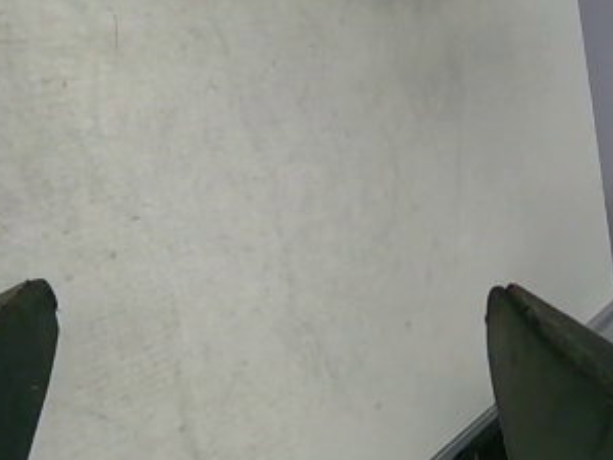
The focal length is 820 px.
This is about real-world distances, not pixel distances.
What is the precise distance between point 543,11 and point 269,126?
387 millimetres

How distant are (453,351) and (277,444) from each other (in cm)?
18.5

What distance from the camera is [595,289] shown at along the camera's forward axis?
77.2 cm

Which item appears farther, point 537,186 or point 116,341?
point 537,186

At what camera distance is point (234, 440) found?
401mm

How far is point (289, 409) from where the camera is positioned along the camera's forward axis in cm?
43.4

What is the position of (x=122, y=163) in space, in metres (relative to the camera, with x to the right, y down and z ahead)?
(-0.080, -0.029, 0.354)

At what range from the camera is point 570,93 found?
2.450ft

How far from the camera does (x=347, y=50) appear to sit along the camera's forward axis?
0.484 meters

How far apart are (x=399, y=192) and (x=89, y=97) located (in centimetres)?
23.6

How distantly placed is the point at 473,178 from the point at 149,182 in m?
0.302

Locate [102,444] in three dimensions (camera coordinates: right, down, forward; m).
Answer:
(-0.086, 0.090, 0.342)

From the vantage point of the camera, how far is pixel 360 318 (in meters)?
0.484

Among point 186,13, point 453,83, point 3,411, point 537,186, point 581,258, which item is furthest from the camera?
point 581,258

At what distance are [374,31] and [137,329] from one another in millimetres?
253

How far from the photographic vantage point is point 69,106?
13.16 inches

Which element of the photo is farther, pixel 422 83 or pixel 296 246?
pixel 422 83

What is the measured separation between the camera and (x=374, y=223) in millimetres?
499

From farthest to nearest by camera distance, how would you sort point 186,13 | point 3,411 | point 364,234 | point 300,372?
point 364,234
point 300,372
point 186,13
point 3,411

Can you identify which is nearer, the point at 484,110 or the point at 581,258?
the point at 484,110

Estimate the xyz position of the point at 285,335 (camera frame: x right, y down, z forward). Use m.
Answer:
(-0.011, 0.055, 0.432)

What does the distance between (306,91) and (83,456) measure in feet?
0.744

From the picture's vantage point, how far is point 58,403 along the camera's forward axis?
326mm
